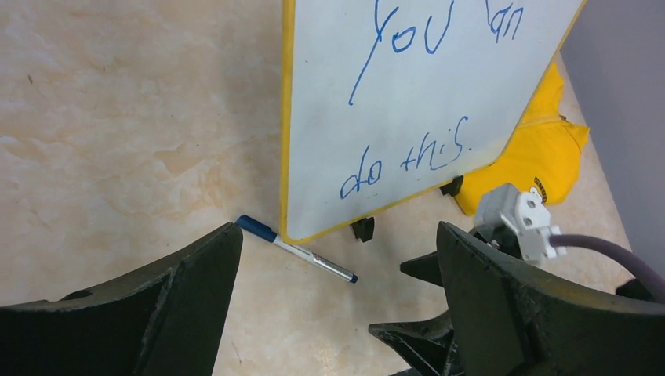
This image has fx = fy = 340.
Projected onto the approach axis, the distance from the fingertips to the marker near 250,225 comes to 10 cm.
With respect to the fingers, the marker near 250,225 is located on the left.
